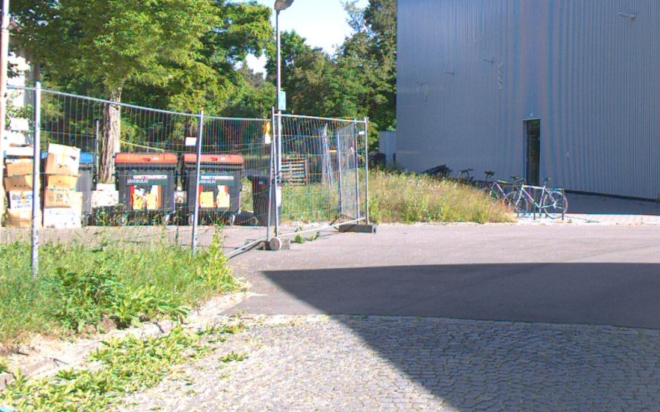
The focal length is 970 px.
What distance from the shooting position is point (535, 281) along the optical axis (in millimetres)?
11220

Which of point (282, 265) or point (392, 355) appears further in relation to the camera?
point (282, 265)

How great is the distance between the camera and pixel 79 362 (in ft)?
24.3

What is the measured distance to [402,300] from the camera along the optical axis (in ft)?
32.3

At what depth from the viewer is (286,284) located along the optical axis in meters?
11.5

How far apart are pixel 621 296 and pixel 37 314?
231 inches

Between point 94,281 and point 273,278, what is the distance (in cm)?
398

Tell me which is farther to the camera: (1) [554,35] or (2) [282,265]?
(1) [554,35]

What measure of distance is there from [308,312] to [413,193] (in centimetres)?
1283

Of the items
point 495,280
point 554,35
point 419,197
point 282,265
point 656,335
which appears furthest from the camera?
point 554,35

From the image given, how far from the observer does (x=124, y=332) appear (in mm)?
8288

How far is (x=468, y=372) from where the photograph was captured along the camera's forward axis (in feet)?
22.3

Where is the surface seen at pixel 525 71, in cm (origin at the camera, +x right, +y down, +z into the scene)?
(887, -580, 4330)

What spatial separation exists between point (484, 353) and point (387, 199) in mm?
15082

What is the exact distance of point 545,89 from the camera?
40.7m

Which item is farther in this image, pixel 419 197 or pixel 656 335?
pixel 419 197

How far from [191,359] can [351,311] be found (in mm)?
2214

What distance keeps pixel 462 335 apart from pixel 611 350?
1.26m

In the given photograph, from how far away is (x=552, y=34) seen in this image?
39.9 meters

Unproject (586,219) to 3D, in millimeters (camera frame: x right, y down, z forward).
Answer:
(6045, 322, 22577)

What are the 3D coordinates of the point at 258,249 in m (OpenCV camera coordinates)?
(-1.09, 0.63, 15.15)

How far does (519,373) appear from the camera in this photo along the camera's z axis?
6747 mm

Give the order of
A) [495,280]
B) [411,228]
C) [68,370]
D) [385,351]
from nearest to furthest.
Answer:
[68,370] → [385,351] → [495,280] → [411,228]
